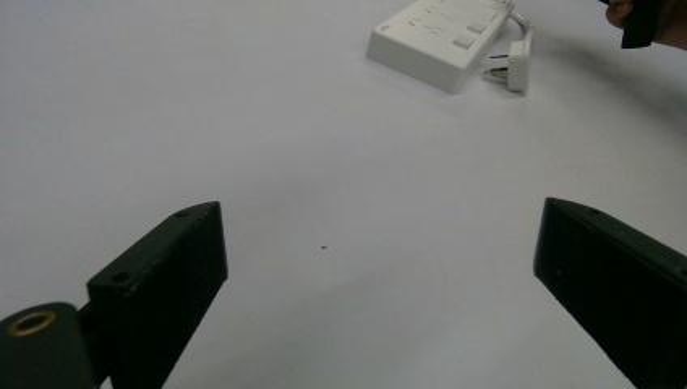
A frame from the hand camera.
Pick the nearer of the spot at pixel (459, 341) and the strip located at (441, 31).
the spot at pixel (459, 341)
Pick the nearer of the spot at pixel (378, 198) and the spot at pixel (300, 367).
the spot at pixel (300, 367)
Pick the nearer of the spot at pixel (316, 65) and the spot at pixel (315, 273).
the spot at pixel (315, 273)
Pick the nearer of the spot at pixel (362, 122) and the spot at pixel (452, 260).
the spot at pixel (452, 260)
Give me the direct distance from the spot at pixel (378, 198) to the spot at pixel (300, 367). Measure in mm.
roughly 101 mm
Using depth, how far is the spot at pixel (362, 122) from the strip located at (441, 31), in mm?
roughly 144 mm
